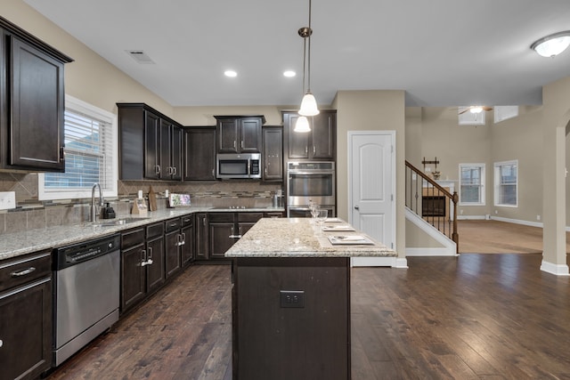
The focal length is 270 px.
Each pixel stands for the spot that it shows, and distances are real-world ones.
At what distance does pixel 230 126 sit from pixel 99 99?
6.36 ft

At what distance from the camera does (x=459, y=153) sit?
987cm

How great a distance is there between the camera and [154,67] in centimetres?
347

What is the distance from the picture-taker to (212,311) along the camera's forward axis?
273 centimetres

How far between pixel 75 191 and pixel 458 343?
381 cm

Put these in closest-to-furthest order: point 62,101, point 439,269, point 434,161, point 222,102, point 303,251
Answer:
point 303,251 → point 62,101 → point 439,269 → point 222,102 → point 434,161

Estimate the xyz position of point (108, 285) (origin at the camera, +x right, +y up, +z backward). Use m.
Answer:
(-1.51, -0.81, -2.30)

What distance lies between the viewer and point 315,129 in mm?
4422

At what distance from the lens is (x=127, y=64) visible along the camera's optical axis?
3393 mm

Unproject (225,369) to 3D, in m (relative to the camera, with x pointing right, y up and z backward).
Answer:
(-0.41, -1.25, -1.86)

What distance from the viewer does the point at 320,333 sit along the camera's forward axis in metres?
1.49

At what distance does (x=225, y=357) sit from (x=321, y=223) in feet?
4.26

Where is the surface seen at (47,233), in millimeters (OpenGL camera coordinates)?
(-1873, -344, -2121)

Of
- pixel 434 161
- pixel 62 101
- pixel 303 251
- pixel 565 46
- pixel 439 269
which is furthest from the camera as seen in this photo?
pixel 434 161

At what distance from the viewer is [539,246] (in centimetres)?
541

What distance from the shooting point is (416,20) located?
99.0 inches

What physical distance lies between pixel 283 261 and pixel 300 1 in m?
2.12

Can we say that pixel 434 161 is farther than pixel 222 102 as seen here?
Yes

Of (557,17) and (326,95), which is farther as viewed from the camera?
(326,95)

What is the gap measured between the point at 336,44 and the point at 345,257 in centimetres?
242

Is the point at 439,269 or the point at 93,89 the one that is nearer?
the point at 93,89

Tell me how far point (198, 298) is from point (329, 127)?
316cm

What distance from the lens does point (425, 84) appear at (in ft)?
13.2
